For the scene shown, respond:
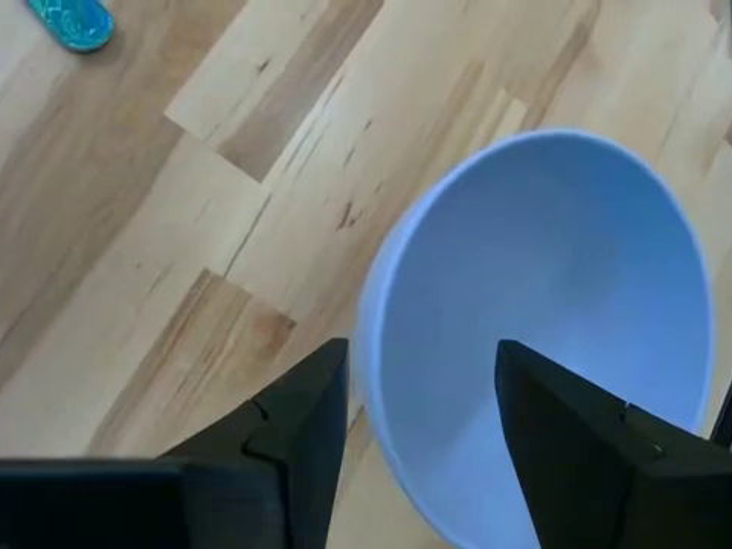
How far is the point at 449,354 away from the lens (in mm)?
223

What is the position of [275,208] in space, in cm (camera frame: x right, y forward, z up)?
(-3.7, 20.8, 2.8)

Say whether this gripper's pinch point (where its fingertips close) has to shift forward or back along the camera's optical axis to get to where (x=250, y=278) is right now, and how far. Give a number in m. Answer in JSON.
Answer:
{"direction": "forward", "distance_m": 0.097}

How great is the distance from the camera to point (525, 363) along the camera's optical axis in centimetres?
8.9

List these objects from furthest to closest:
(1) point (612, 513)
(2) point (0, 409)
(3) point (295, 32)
(3) point (295, 32) → (2) point (0, 409) → (1) point (612, 513)

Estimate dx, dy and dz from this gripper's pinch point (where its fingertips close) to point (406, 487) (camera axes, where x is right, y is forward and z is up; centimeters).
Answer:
(-0.3, 3.7, -4.3)

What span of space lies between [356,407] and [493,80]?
6.76 inches

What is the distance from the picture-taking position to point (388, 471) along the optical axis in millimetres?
230

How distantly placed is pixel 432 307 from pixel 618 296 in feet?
0.28

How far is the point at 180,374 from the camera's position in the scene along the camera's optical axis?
0.648 ft

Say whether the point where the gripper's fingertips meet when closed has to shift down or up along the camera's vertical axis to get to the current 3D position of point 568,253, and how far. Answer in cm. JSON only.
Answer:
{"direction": "up", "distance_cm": 2.9}

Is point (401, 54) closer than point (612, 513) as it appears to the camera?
No

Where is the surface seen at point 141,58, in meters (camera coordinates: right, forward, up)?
(-0.084, 0.188, 0.081)

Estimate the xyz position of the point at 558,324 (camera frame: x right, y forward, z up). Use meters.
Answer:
(0.093, 0.235, -0.024)

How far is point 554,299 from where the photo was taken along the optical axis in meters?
0.23

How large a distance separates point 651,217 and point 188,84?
18.9 cm

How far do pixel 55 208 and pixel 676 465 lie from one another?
0.20 meters

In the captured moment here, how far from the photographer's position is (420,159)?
23.0 centimetres

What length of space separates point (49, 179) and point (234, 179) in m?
0.06

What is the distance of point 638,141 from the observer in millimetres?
279

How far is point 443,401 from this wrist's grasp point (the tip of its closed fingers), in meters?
0.12

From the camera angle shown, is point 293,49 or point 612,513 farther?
point 293,49

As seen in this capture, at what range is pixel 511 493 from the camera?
0.656ft

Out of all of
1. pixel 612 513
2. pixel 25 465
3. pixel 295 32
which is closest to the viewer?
pixel 25 465

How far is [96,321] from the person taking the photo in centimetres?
18.7

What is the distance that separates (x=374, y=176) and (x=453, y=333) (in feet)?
0.26

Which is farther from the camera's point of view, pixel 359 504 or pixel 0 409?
pixel 359 504
